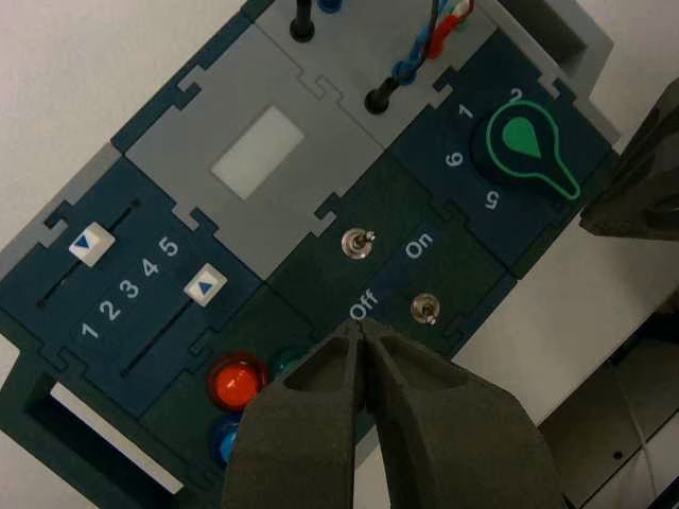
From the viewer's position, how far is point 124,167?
236 mm

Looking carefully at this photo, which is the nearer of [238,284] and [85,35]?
[238,284]

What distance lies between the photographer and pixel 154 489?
0.811 ft

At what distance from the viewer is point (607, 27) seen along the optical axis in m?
0.368

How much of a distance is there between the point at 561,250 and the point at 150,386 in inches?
12.22

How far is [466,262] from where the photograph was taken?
0.264 m

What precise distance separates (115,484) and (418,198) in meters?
0.223

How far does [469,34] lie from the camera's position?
26.2 cm

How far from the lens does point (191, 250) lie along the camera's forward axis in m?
0.241

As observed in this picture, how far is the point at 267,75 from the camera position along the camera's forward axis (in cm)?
24.7

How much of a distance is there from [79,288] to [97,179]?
0.188 feet

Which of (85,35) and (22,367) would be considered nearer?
(22,367)

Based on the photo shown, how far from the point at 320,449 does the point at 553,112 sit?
26.2cm

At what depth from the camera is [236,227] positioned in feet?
0.803

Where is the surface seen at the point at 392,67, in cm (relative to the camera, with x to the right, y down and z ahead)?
(2.9, -10.4, 25.6)

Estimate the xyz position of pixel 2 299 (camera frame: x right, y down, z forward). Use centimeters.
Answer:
(-17.1, 2.3, 22.7)

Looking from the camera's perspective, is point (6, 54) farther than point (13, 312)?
Yes
